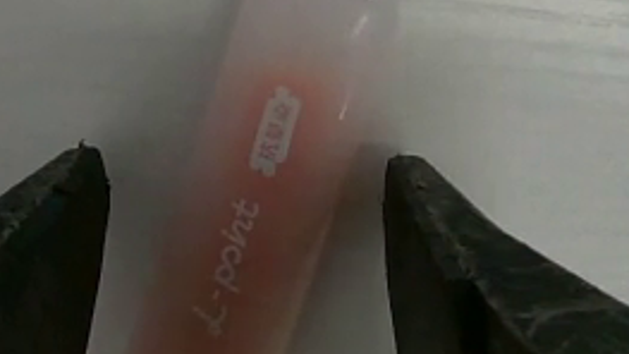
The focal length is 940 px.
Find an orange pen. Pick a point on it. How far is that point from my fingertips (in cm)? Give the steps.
Where the fingertips would meet: pixel (240, 177), depth ≈ 14.9 cm
Orange pen: pixel (316, 25), depth ≈ 14.6 cm
Ahead = object depth − fingertip depth = 14.6 − 14.9 = -0.3 cm
Right of the fingertips ≈ 1.2 cm
Down from the fingertips ≈ -2.4 cm
Distance = √(ahead² + right² + down²) = √((-0.3)² + 1.2² + (-2.4)²) = 2.7 cm
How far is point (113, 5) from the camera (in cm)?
14.8
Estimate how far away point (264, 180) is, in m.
0.144
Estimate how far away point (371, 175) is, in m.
0.149
